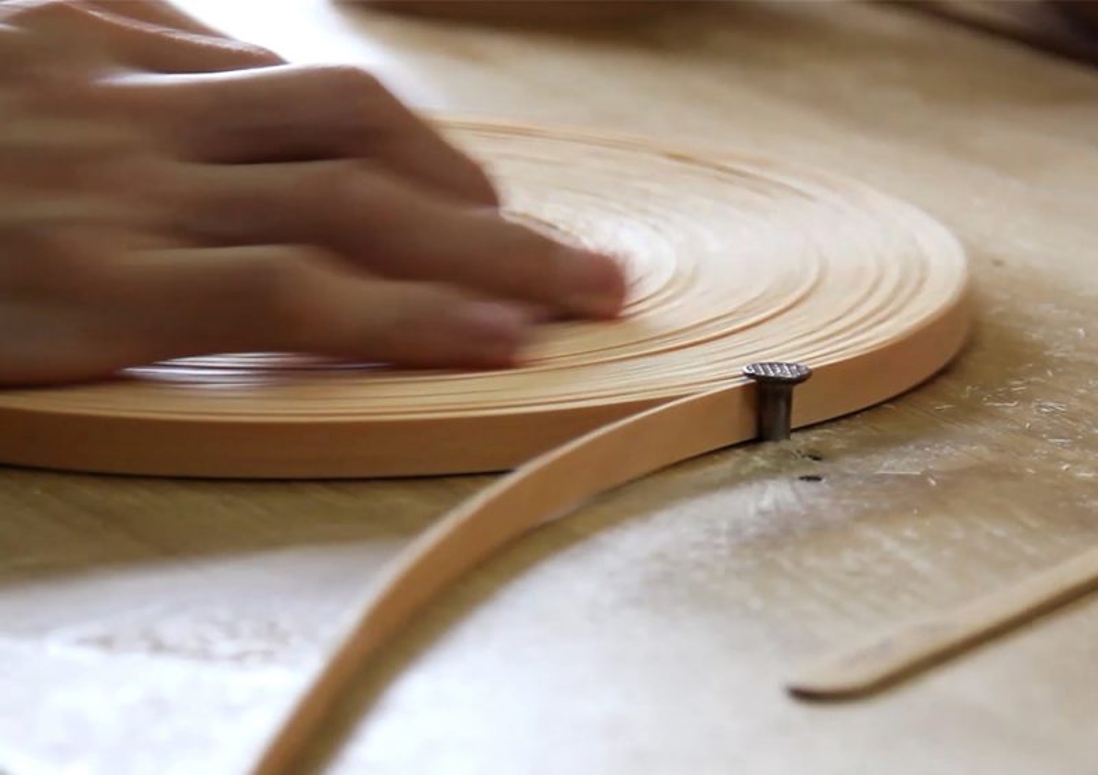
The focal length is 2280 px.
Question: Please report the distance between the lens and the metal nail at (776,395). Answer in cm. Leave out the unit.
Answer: 34.9

